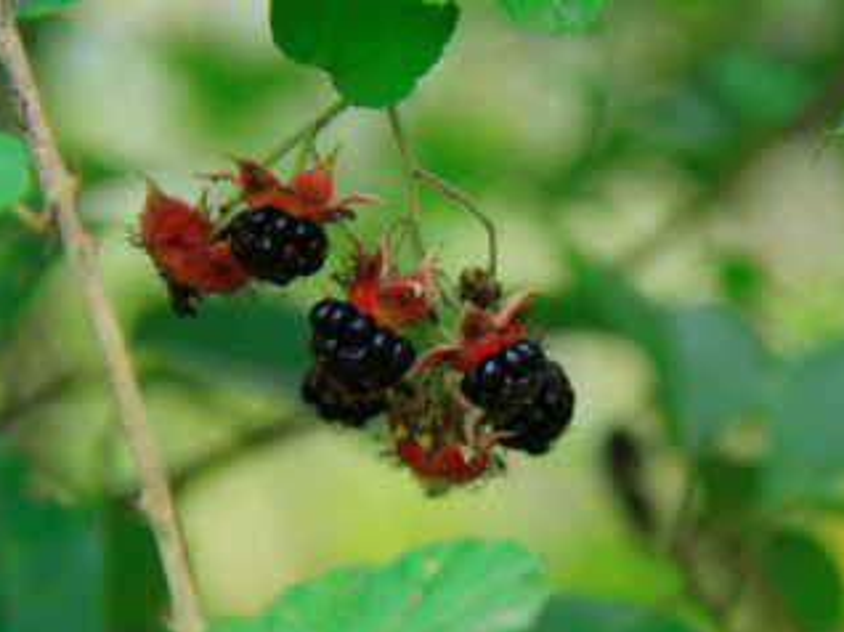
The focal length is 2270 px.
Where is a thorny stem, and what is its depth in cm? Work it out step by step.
Pixel: (441, 189)
Opposite edges: (386, 110), (497, 272)
Apparent span = sqrt((497 - 386)^2 + (272 - 110)^2) = 196 px
True span: about 2.2 cm
Distance from the camera = focal length * true span / apparent span = 2270 * 2.2 / 196 = 25.5 cm
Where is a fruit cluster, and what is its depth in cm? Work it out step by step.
Pixel: (372, 327)
Opposite edges: (149, 184), (553, 439)
Apparent span = sqrt((553 - 149)^2 + (439 - 184)^2) = 478 px
True span: about 5.8 cm
Distance from the camera = focal length * true span / apparent span = 2270 * 5.8 / 478 = 27.5 cm
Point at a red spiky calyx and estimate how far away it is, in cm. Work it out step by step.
Pixel: (293, 192)
Opposite edges: (205, 176), (378, 200)
Apparent span = sqrt((378 - 205)^2 + (200 - 176)^2) = 175 px
True span: about 2.1 cm
Distance from the camera = focal length * true span / apparent span = 2270 * 2.1 / 175 = 27.2 cm
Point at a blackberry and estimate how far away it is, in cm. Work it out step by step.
Pixel: (359, 349)
Opposite edges: (311, 317), (402, 375)
Apparent span = sqrt((402 - 311)^2 + (375 - 317)^2) = 108 px
True span: about 1.3 cm
Distance from the camera = focal length * true span / apparent span = 2270 * 1.3 / 108 = 27.3 cm
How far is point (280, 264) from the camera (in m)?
0.27
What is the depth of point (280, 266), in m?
0.27
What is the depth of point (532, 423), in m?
0.28
